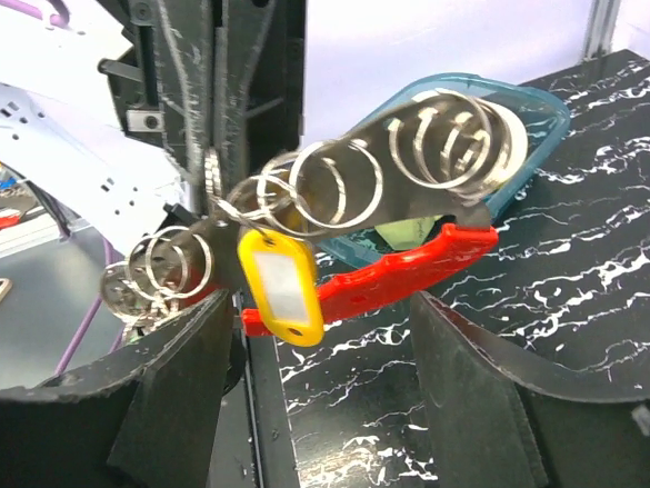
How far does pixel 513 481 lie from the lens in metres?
0.070

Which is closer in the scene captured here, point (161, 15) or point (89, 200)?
point (161, 15)

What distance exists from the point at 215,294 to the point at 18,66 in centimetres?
30.5

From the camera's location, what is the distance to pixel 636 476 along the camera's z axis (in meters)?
0.046

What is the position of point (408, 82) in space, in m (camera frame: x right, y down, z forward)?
(0.149, -0.289, 0.778)

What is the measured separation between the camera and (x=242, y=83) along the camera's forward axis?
0.139 meters

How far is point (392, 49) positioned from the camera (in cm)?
72.8

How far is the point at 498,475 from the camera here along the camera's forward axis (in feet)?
0.244

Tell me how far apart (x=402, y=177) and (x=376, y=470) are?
372 mm

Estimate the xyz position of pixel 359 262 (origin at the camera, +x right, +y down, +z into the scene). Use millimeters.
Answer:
(38, 21, 479)

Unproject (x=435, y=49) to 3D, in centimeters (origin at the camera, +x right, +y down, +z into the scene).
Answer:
(18.9, -33.5, 74.4)

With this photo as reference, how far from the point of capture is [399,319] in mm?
507

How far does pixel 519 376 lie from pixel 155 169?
811 millimetres

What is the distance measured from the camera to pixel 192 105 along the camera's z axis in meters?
0.135

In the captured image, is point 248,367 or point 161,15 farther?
point 248,367

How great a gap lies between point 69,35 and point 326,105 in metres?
0.516

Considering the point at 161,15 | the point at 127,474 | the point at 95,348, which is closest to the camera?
the point at 127,474

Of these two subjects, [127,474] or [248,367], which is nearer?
[127,474]

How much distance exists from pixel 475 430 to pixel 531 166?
19.33 inches

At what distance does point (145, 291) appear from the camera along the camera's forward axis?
0.148m

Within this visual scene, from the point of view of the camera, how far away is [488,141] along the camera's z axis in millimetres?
113

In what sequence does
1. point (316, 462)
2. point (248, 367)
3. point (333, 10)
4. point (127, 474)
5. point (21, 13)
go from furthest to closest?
1. point (333, 10)
2. point (248, 367)
3. point (316, 462)
4. point (21, 13)
5. point (127, 474)

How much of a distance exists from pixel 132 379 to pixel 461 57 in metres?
0.823
